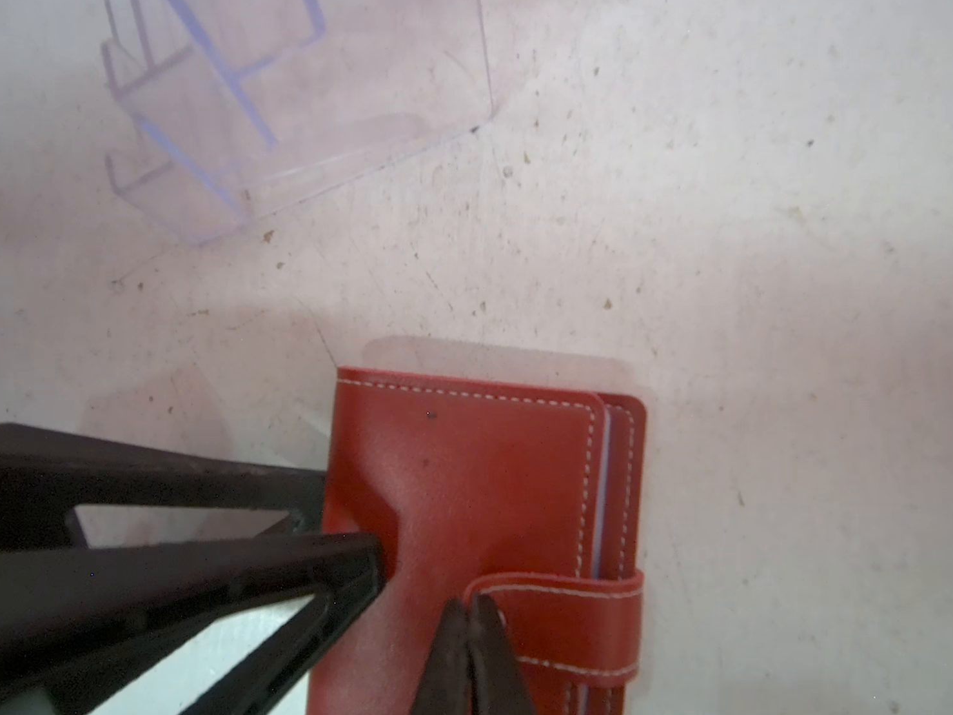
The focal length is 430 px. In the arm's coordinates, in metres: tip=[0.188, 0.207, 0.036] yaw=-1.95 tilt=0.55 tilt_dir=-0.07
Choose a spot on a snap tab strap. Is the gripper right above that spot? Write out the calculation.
Snap tab strap: pixel (565, 624)
Spot straight below the gripper: (476, 572)
Error right in the picture ≈ 0.023 m
Error up in the picture ≈ -0.002 m
Picture right, in the arm's axes = (cos(yaw), sin(yaw)) = (cos(-1.95), sin(-1.95)) = (-0.370, -0.929)
Picture up, in the arm's axes = (-sin(yaw), cos(yaw)) = (0.929, -0.370)
Move = error right * picture right + error up * picture up = 0.023 * (-0.370, -0.929) + (-0.002) * (0.929, -0.370) = (-0.010, -0.021) m
Goal = tip + move = (0.188, 0.207) + (-0.010, -0.021) = (0.178, 0.186) m
Length of the move = sqrt((-0.010)^2 + (-0.021)^2) = 0.023 m
Lined up (within 0.02 m)? 0.023 >= 0.02, so no
